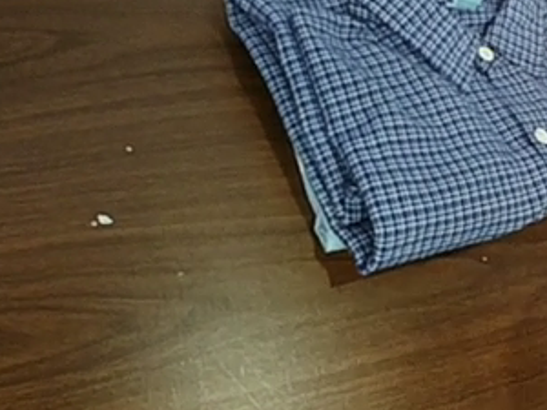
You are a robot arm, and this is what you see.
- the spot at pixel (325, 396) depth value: 347 mm
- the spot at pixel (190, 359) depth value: 334 mm
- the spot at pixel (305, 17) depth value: 367 mm
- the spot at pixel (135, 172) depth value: 364 mm
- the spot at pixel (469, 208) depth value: 352 mm
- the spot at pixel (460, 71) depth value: 403 mm
